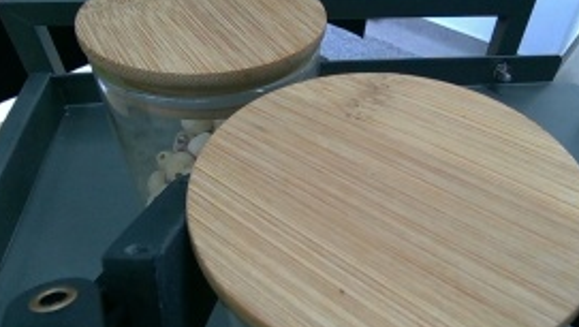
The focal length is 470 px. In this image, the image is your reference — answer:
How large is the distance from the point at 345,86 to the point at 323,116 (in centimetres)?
1.0

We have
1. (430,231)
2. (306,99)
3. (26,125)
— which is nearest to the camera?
(430,231)

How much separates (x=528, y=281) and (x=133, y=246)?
56 mm

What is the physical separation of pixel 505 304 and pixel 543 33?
6.316 feet

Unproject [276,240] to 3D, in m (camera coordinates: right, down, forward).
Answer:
(-0.002, 0.011, 0.068)

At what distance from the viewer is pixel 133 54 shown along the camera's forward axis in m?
0.113

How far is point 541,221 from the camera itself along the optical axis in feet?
0.221

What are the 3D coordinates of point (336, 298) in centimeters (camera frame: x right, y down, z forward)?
(0.6, 1.8, 6.0)

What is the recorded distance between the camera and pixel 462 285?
6.0 cm

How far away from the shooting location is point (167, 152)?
0.417ft

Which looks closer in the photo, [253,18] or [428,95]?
[428,95]

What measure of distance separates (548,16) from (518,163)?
1.880 m

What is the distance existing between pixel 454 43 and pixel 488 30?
0.446 ft

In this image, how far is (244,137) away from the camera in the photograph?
3.31 inches

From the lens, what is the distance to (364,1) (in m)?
0.231

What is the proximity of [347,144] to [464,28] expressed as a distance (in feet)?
6.312

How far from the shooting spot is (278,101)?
9.8 cm

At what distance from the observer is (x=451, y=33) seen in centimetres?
184.9

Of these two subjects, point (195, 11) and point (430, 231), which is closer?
point (430, 231)

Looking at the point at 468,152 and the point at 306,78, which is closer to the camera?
the point at 468,152

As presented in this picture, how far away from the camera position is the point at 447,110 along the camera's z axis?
87mm

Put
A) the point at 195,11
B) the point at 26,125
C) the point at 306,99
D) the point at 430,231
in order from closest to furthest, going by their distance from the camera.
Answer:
the point at 430,231
the point at 306,99
the point at 195,11
the point at 26,125

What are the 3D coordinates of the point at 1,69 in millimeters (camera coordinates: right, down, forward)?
(-618, -202, 1074)
